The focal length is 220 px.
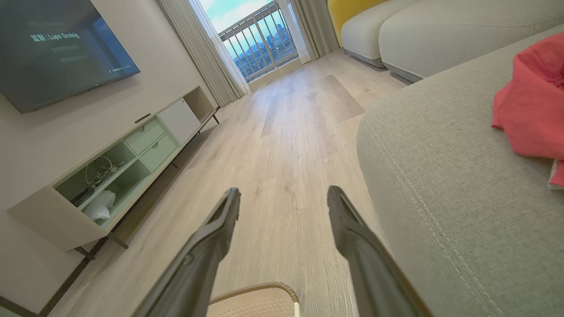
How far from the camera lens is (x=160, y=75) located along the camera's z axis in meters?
2.667

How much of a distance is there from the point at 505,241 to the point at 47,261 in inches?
73.45

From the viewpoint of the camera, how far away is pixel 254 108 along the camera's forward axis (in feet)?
8.647

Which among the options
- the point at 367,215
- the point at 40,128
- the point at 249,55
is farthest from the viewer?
the point at 249,55

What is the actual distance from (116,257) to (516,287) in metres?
1.590

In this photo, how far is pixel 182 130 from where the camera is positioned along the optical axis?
2.013 meters

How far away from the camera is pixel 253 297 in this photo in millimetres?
457

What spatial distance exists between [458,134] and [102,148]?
5.571ft

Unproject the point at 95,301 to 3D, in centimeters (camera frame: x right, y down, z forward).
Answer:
(-84.7, 65.6, 97.3)

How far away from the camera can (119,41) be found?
88.11 inches

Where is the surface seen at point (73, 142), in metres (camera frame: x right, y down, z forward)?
(-1.444, -0.112, 1.498)

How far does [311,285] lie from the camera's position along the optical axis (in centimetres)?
58.0

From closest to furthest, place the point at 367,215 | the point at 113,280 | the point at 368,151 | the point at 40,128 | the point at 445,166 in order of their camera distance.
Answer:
1. the point at 445,166
2. the point at 368,151
3. the point at 367,215
4. the point at 113,280
5. the point at 40,128

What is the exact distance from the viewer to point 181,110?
211.4 cm

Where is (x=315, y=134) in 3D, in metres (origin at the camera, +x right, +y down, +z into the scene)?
(0.206, -0.141, 1.307)

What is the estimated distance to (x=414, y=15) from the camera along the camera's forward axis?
1.074 m

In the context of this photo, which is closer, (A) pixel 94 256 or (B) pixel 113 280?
(B) pixel 113 280

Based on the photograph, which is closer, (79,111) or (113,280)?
(113,280)

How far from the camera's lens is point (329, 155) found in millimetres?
1055

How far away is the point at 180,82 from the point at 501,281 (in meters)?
3.444

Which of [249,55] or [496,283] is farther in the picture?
[249,55]

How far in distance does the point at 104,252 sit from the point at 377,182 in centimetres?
169.3

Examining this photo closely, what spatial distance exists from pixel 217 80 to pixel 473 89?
12.589ft
